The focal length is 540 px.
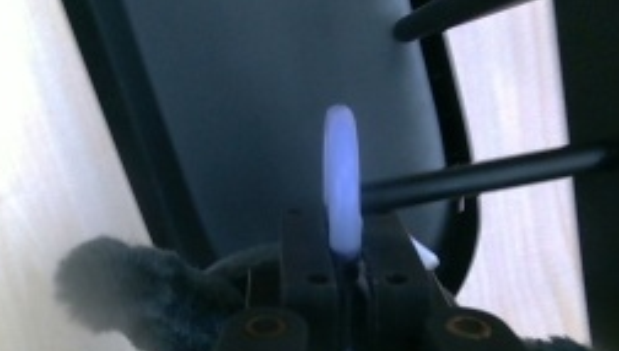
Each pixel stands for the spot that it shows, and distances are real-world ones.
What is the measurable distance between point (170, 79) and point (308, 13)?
74mm

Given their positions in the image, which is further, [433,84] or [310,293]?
[433,84]

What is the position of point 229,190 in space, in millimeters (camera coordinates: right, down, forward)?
(-41, 8, 273)

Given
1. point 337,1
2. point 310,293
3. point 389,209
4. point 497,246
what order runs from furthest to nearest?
point 497,246, point 337,1, point 389,209, point 310,293

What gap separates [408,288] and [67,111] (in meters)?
0.238

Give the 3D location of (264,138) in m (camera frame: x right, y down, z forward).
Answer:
(-0.023, -0.018, 0.267)

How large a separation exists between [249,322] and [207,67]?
208mm

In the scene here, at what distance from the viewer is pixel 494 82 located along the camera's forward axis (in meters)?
0.264

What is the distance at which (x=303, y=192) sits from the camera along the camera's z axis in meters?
0.272

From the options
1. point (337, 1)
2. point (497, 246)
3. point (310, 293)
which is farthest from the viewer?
point (497, 246)

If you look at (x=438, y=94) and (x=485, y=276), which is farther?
(x=485, y=276)

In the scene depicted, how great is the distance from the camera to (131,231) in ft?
0.917

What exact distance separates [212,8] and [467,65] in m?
0.125

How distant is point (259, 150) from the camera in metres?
0.269

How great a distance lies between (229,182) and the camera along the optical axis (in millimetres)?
272

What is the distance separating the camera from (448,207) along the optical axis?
10.66 inches

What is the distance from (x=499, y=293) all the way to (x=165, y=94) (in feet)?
0.665

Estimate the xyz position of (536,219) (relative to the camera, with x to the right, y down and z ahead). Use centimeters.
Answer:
(11.7, 2.3, 27.8)

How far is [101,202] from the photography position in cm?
27.6

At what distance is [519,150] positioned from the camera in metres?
0.271

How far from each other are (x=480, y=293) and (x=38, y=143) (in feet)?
0.805

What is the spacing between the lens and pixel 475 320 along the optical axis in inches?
2.85

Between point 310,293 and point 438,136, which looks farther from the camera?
point 438,136
